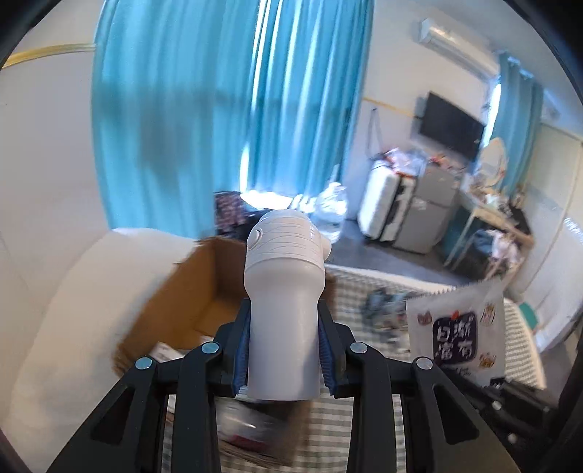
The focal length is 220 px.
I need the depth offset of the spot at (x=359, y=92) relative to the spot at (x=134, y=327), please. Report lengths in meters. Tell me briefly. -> Roughly 1.22 m farther from the camera.
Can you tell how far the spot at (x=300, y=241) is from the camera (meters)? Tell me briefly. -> It's roughly 0.11 m from the lens.
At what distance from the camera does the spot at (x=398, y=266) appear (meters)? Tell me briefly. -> Its depth is about 1.61 m.
